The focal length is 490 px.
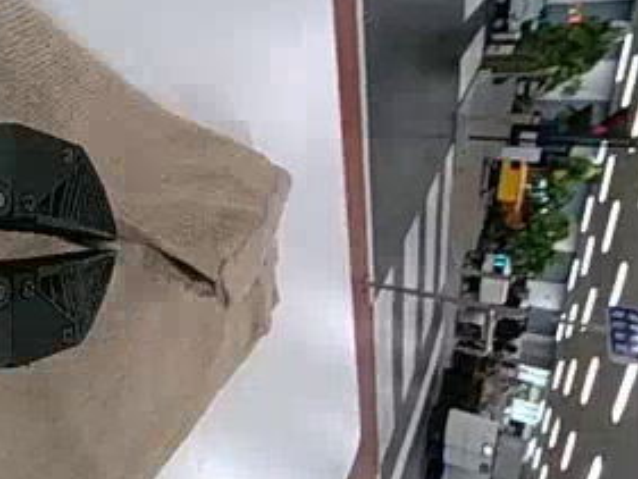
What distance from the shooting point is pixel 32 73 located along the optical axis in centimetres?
21.1

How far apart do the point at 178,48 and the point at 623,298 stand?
918.8 cm

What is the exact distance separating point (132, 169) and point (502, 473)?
34.270ft

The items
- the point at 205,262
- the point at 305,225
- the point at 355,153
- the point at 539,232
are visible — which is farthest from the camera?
the point at 539,232

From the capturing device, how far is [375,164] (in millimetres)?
3637

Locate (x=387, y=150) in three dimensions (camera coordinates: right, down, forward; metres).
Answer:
(0.517, -0.684, 3.862)

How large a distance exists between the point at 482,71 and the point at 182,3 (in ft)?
27.173

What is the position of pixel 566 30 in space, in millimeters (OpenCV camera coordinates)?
(4081, -3466, 8479)

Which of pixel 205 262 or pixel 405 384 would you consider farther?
pixel 405 384

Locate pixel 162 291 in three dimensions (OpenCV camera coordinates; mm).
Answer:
(-97, 32, 297)

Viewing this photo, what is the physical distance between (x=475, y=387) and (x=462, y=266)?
2.169 m

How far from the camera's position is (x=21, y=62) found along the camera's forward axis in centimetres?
20.5

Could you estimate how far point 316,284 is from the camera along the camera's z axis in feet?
1.816

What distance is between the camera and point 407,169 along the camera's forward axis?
14.655 ft

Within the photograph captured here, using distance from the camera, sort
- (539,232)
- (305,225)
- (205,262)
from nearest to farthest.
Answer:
(205,262) → (305,225) → (539,232)

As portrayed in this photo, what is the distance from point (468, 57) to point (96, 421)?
7166 mm

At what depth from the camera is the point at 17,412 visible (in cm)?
21.8

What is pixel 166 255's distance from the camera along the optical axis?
0.289 metres

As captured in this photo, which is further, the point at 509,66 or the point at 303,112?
the point at 509,66

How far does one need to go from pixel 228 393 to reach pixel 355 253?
311.9cm

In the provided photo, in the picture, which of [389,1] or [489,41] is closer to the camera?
[389,1]

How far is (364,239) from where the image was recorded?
3.627 meters

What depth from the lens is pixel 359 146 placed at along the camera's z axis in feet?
10.670
